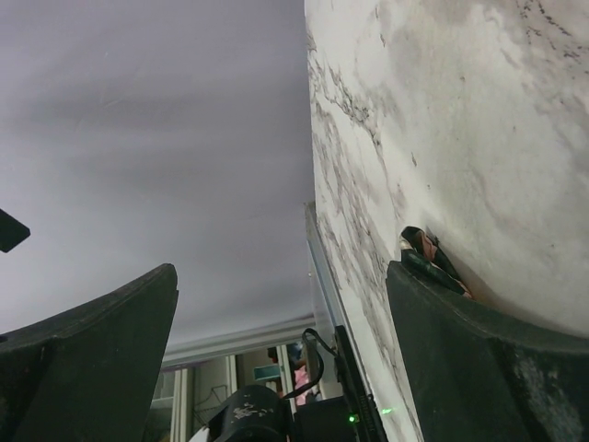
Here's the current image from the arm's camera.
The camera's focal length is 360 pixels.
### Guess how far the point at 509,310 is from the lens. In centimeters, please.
roughly 10.1 centimeters

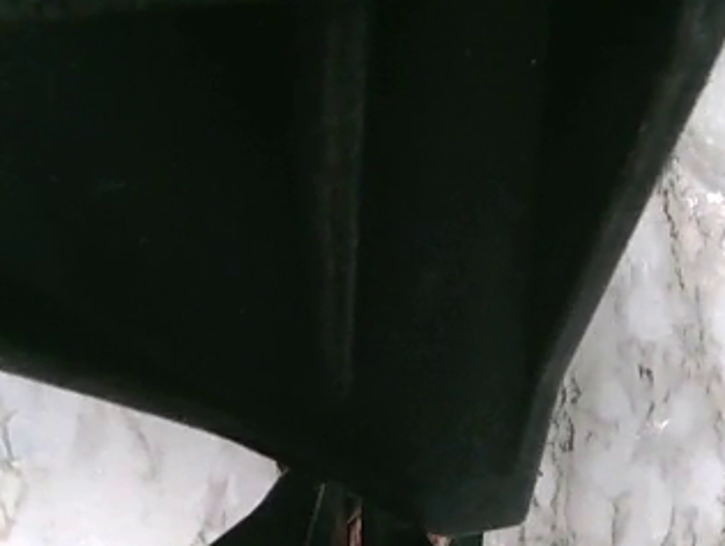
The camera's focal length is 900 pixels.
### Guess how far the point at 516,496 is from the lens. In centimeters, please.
roughly 10.4 centimeters

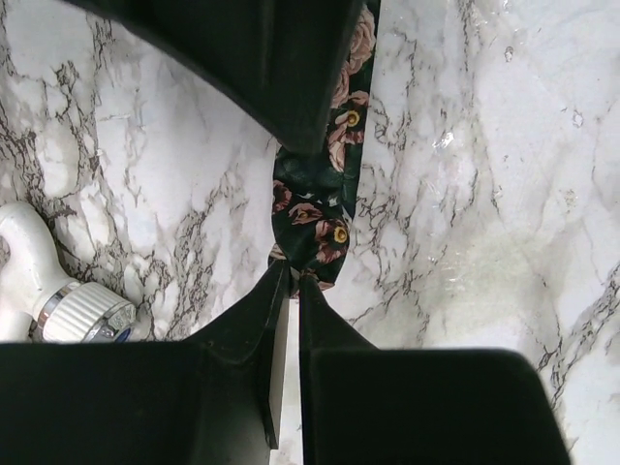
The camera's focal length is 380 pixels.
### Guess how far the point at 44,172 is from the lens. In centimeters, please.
roughly 19.6 centimeters

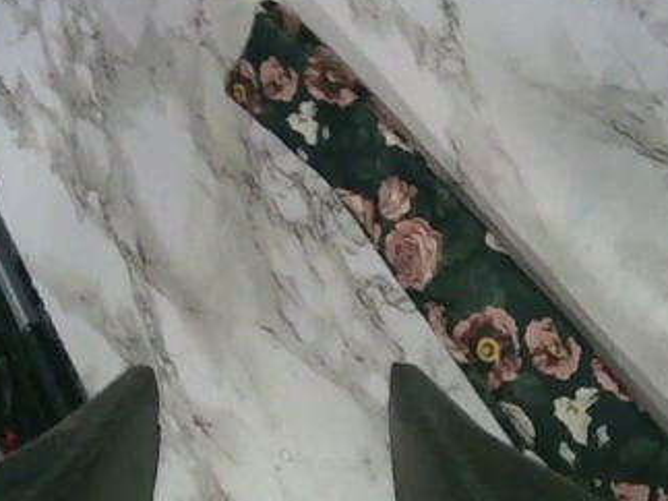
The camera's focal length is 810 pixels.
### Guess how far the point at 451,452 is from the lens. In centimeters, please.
roughly 9.8 centimeters

